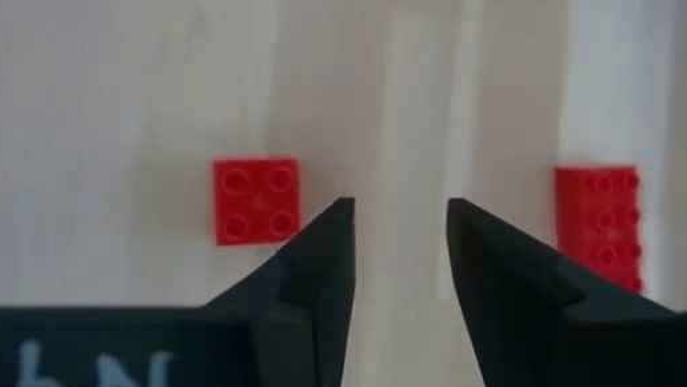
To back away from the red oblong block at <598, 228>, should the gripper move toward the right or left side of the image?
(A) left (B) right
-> (A) left
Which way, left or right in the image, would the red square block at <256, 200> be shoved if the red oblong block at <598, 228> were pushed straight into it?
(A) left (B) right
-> (A) left
